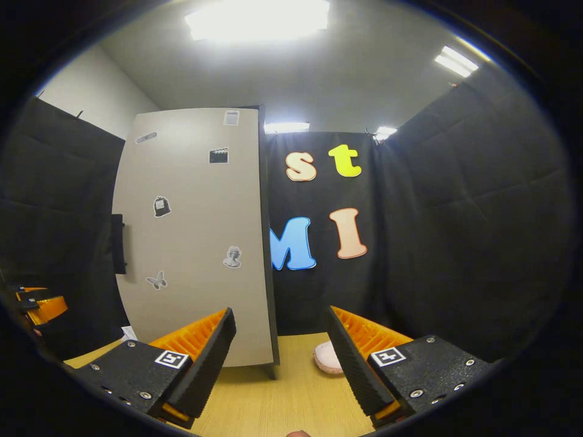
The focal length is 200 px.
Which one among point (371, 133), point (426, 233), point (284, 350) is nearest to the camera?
point (284, 350)

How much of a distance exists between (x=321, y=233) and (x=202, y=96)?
2.29 metres

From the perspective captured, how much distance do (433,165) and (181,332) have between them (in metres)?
1.08

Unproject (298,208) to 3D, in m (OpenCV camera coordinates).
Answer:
(0.038, -0.061, 1.036)

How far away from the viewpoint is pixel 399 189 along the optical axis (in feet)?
3.12

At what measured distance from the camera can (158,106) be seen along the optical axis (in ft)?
5.41

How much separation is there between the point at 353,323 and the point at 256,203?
34.1 cm

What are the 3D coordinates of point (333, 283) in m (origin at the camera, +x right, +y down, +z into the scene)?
(0.217, 0.376, 0.927)

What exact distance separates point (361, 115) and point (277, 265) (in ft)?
8.19

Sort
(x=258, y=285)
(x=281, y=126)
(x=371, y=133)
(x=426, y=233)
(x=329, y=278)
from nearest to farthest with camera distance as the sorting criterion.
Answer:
(x=258, y=285) → (x=426, y=233) → (x=329, y=278) → (x=371, y=133) → (x=281, y=126)

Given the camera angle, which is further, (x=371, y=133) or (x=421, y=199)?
(x=371, y=133)

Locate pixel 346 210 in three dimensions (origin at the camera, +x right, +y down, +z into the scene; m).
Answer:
(0.303, -0.052, 1.039)

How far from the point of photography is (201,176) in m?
0.38

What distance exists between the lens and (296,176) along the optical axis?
3.600 ft

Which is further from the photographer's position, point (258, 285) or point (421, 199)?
point (421, 199)

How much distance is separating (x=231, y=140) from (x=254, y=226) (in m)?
0.24

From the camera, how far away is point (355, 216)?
103.0 cm

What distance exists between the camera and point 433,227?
0.73m

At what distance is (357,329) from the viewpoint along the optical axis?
10.7 centimetres

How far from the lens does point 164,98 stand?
5.106 feet

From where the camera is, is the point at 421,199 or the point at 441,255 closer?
the point at 441,255

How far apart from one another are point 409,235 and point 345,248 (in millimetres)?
348

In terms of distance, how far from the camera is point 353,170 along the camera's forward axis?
112.4cm
